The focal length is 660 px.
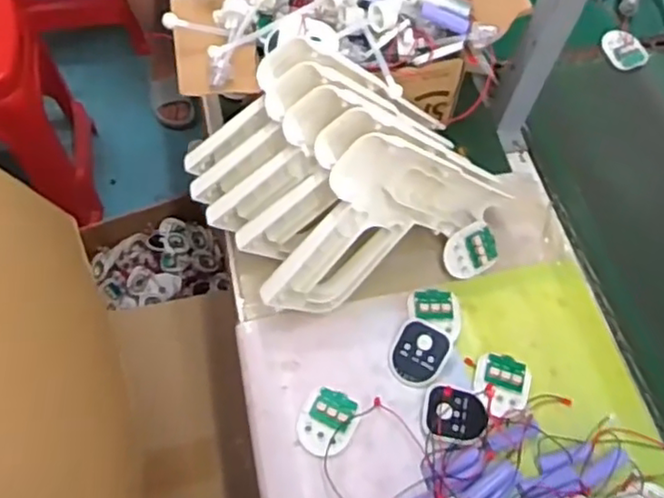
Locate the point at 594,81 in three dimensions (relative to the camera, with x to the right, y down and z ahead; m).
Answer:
(0.320, -0.204, 0.810)

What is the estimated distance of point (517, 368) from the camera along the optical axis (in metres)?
0.604

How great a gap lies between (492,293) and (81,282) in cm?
40.2

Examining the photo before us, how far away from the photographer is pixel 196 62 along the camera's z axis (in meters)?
0.641

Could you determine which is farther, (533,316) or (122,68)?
(122,68)

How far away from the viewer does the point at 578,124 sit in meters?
0.794

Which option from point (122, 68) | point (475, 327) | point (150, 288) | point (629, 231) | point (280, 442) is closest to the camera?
point (280, 442)

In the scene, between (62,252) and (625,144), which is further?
(625,144)

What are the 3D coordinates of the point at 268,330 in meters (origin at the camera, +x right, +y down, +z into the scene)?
(-0.060, 0.077, 0.629)

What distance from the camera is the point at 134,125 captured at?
1679 millimetres

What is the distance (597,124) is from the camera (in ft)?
2.579

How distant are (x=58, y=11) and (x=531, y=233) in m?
1.393

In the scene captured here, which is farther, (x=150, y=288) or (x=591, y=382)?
(x=150, y=288)

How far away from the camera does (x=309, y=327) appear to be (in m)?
0.634

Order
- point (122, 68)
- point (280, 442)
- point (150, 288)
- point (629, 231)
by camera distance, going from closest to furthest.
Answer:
1. point (280, 442)
2. point (629, 231)
3. point (150, 288)
4. point (122, 68)

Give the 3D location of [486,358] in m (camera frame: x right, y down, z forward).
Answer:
(0.142, 0.100, 0.610)

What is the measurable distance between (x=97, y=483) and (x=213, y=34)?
42.0 cm

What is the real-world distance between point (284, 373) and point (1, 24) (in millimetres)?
943

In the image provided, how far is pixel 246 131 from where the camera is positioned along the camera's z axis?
24.78 inches

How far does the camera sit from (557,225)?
0.698m

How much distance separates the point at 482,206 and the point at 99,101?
1306 millimetres

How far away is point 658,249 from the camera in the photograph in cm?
69.9

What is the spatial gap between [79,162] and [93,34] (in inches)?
13.66
